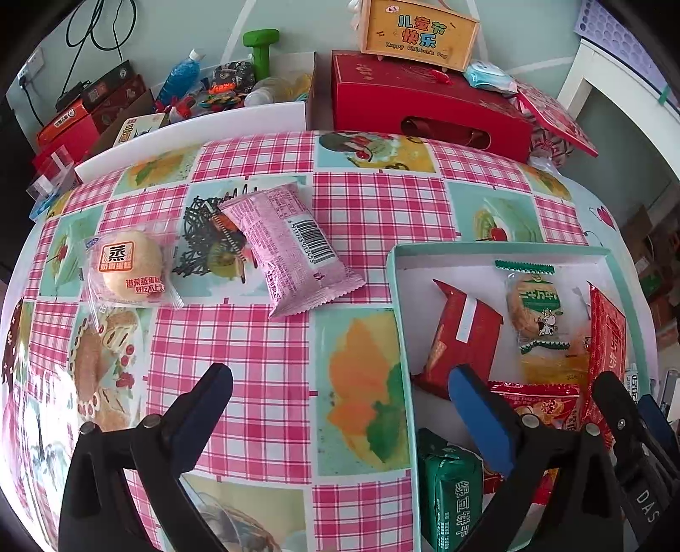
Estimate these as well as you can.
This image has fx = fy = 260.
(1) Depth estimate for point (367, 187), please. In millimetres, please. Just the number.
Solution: 212
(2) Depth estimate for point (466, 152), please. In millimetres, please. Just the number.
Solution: 239
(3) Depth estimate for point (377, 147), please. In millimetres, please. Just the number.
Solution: 230
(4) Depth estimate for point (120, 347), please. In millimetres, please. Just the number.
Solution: 153
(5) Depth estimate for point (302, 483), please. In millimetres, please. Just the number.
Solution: 127
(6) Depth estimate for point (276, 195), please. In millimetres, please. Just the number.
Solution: 169
